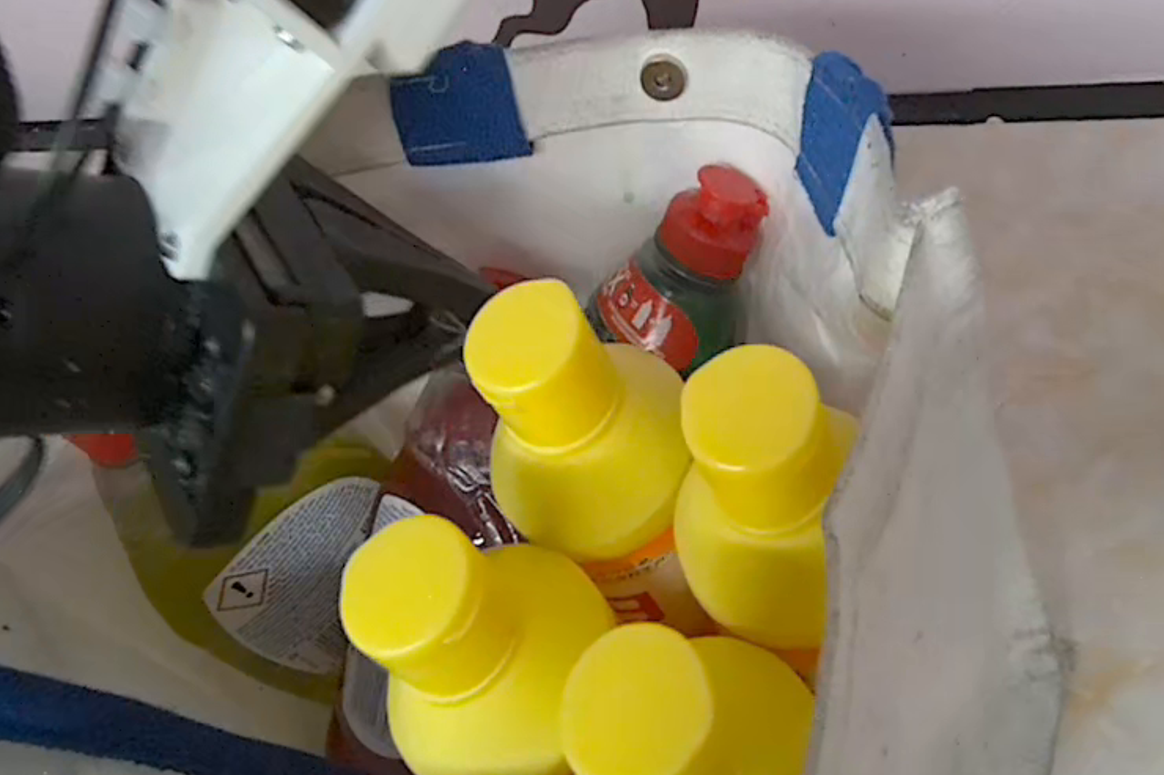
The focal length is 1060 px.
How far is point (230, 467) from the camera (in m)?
0.27
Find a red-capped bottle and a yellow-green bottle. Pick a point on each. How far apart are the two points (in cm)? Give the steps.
Red-capped bottle: pixel (664, 308), depth ~ 34.6 cm
Yellow-green bottle: pixel (685, 714), depth ~ 17.8 cm
Offset in the image plane ~ 7.0 cm
Depth offset = 34.6 - 17.8 = 16.8 cm
Total distance = sqrt(offset in the image plane**2 + depth offset**2) = sqrt(7.0**2 + 16.8**2) = 18.2 cm
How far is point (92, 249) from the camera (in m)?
0.24
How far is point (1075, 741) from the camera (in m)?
0.38
